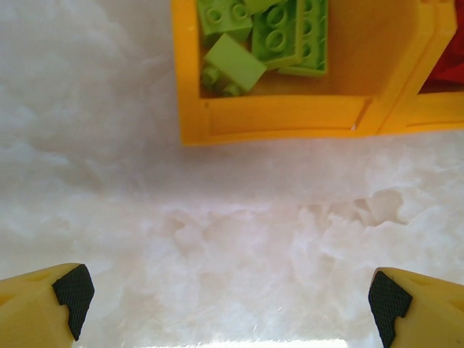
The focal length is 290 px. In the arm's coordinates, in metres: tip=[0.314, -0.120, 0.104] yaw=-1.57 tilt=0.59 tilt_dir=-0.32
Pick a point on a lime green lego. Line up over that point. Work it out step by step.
Lime green lego: at (230, 72)
Spot straight below the gripper: (198, 243)
Offset right in the image ≈ 0.012 m
Offset up in the image ≈ 0.099 m
Image right, in the arm's axes = (cos(yaw), sin(yaw)) = (cos(-1.57), sin(-1.57)) = (0.001, -1.000)
Image up, in the arm's axes = (-sin(yaw), cos(yaw)) = (1.000, 0.001)
Move = offset right * image right + offset up * image up = 0.012 * (0.001, -1.000) + 0.099 * (1.000, 0.001) = (0.099, -0.012) m
New position = tip + move = (0.314, -0.120) + (0.099, -0.012) = (0.413, -0.132) m
Distance to move = sqrt(0.099^2 + (-0.012)^2) = 0.100 m
Lined up before moving (within 0.02 m)? 0.100 >= 0.02, so no
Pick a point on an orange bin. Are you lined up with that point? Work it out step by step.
Orange bin: at (387, 43)
Spot straight below the gripper: (198, 243)
Offset right in the image ≈ 0.086 m
Offset up in the image ≈ 0.107 m
Image right, in the arm's axes = (cos(yaw), sin(yaw)) = (cos(-1.57), sin(-1.57)) = (0.001, -1.000)
Image up, in the arm's axes = (-sin(yaw), cos(yaw)) = (1.000, 0.001)
Move = offset right * image right + offset up * image up = 0.086 * (0.001, -1.000) + 0.107 * (1.000, 0.001) = (0.107, -0.086) m
New position = tip + move = (0.314, -0.120) + (0.107, -0.086) = (0.421, -0.206) m
Distance to move = sqrt(0.107^2 + (-0.086)^2) = 0.137 m
Lined up (within 0.02 m)? 0.137 >= 0.02, so no
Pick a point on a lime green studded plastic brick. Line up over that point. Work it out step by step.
Lime green studded plastic brick: at (313, 67)
Spot straight below the gripper: (198, 243)
Offset right in the image ≈ 0.073 m
Offset up in the image ≈ 0.118 m
Image right, in the arm's axes = (cos(yaw), sin(yaw)) = (cos(-1.57), sin(-1.57)) = (0.001, -1.000)
Image up, in the arm's axes = (-sin(yaw), cos(yaw)) = (1.000, 0.001)
Move = offset right * image right + offset up * image up = 0.073 * (0.001, -1.000) + 0.118 * (1.000, 0.001) = (0.118, -0.073) m
New position = tip + move = (0.314, -0.120) + (0.118, -0.073) = (0.432, -0.193) m
Distance to move = sqrt(0.118^2 + (-0.073)^2) = 0.139 m
Lined up before moving (within 0.02 m)? 0.139 >= 0.02, so no
